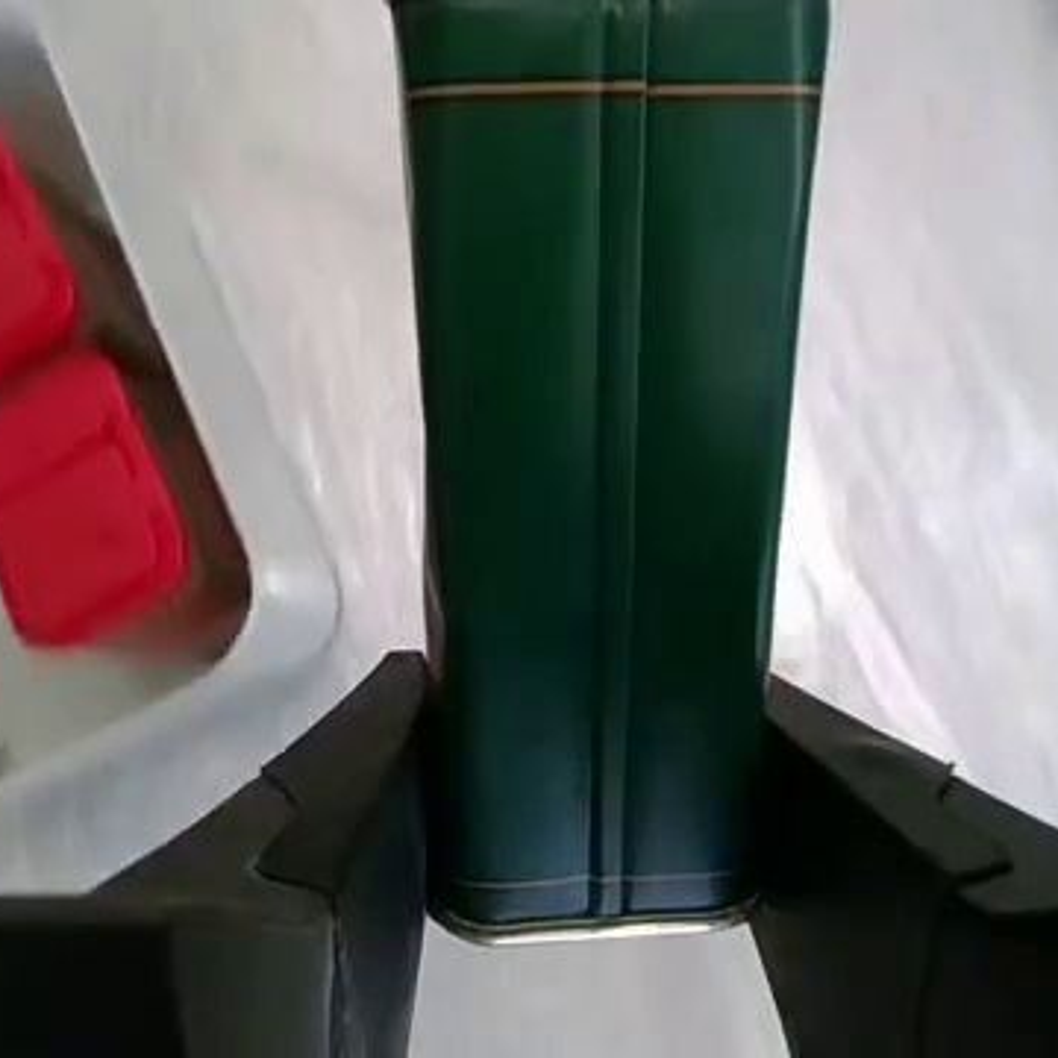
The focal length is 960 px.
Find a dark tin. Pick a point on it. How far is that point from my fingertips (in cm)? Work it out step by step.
Where the fingertips would meet: pixel (576, 698), depth ~ 10.9 cm
Dark tin: pixel (606, 442), depth ~ 7.6 cm
Forward = object depth - fingertip depth = 7.6 - 10.9 = -3.3 cm
Right of the fingertips ~ -0.1 cm
Down from the fingertips ~ -2.6 cm
Distance = sqrt(forward**2 + right**2 + down**2) = sqrt((-3.3)**2 + (-0.1)**2 + (-2.6)**2) = 4.2 cm
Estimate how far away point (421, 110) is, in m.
0.07
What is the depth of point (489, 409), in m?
0.07
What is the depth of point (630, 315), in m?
0.07
